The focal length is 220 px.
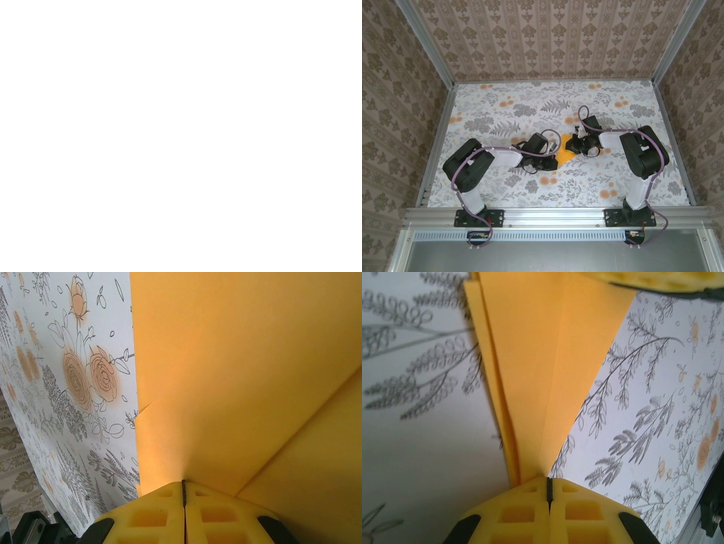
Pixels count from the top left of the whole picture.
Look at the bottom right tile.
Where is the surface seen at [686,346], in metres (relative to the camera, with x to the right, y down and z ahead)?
(0.113, -0.050, 0.175)

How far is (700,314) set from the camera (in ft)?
0.604

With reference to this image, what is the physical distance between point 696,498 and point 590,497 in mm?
250

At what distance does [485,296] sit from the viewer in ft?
0.223

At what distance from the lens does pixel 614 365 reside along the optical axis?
0.386 ft

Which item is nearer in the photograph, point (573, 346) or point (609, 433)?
point (573, 346)

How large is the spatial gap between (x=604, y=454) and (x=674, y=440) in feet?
0.319

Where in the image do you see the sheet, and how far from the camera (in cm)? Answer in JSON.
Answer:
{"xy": [548, 357], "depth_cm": 8.7}

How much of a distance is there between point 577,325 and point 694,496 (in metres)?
0.254

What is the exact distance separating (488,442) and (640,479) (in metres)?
0.121

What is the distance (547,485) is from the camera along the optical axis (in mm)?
82

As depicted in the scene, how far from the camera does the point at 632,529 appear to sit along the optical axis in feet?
0.184

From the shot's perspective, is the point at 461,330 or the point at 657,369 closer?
the point at 461,330

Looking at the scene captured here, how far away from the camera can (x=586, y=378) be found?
0.339 feet

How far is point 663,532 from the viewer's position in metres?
0.197

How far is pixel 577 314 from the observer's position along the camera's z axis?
93mm

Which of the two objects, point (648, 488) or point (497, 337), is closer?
point (497, 337)

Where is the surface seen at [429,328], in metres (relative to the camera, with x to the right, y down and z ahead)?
(-0.032, -0.022, 0.061)
